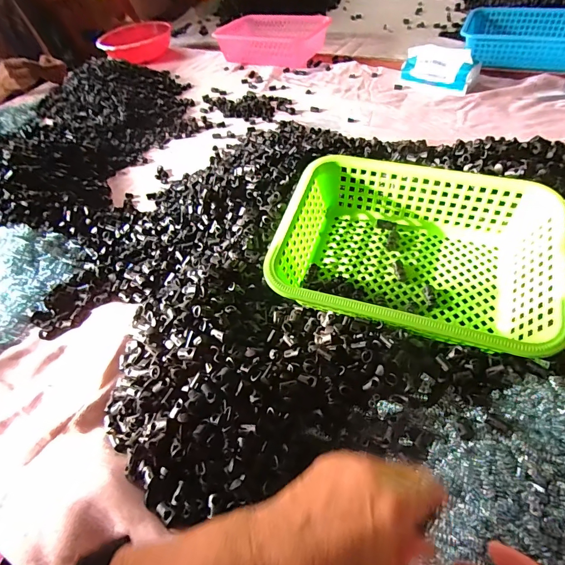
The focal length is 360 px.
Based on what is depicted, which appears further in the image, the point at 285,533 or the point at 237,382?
the point at 237,382

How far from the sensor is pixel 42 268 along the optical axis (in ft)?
1.74

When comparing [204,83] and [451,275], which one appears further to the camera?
[204,83]

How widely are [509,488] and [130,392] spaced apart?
0.37 metres

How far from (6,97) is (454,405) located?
142.5 cm

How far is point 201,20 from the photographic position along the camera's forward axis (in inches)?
57.23

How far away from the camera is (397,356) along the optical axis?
376 mm

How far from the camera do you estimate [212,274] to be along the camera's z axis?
0.46m

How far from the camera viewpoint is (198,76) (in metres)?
1.07

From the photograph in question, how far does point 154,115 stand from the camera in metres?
0.85

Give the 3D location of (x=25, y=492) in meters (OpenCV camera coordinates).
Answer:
(-0.242, 0.198, 0.344)

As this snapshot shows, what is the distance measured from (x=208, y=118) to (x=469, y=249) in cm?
68.2

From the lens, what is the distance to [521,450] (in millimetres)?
321

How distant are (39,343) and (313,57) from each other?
0.99 m

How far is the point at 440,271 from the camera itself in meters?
0.46

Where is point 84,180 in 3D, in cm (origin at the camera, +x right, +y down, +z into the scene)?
(-37.5, -19.4, 69.2)

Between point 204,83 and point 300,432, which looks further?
point 204,83

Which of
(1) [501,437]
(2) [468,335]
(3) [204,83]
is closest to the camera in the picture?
(1) [501,437]

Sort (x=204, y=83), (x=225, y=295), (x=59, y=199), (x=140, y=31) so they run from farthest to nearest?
(x=140, y=31), (x=204, y=83), (x=59, y=199), (x=225, y=295)

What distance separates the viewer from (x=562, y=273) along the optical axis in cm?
36.0

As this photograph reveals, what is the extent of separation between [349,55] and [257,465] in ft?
3.73

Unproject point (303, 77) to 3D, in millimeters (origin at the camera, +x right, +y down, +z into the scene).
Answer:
(57, -550, 979)

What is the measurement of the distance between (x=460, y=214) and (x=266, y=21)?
1.02 meters
